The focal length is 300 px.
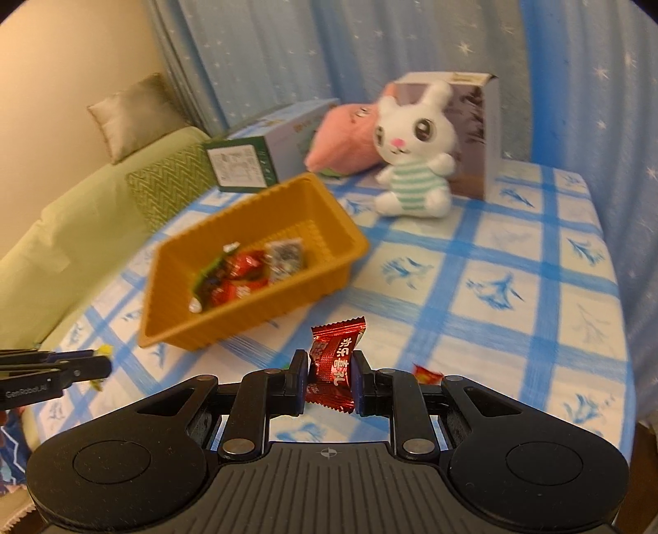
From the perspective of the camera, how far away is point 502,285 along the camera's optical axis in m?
0.302

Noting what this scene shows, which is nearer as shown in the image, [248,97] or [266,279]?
[266,279]

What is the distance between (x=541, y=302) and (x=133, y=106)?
5.666 ft

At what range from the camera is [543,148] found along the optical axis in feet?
1.512

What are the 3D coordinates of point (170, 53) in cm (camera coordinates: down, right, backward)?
(-115.9, -79.3, -106.3)

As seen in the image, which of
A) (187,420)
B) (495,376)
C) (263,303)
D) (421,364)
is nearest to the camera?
(187,420)

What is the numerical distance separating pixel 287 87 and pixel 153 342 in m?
0.900

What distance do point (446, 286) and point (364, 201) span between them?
225 millimetres

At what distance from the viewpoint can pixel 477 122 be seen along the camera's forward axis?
1.124ft

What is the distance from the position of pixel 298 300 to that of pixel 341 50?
0.725 meters

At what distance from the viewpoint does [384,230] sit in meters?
0.420

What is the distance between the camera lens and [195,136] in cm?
130.7

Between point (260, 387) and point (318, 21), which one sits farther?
point (318, 21)

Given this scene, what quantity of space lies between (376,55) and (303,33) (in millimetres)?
233

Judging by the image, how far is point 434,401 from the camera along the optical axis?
85mm

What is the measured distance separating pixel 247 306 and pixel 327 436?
152 mm

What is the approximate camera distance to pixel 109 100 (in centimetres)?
106.7

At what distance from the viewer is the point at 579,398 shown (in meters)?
0.191

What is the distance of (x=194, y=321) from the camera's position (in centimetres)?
29.0

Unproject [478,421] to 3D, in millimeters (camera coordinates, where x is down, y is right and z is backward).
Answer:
(33, 36, -62)

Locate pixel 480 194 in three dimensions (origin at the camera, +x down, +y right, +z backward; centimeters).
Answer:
(-13.7, 23.2, -41.7)

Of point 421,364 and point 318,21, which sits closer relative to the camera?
point 421,364

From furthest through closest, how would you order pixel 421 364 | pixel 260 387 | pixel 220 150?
1. pixel 220 150
2. pixel 421 364
3. pixel 260 387
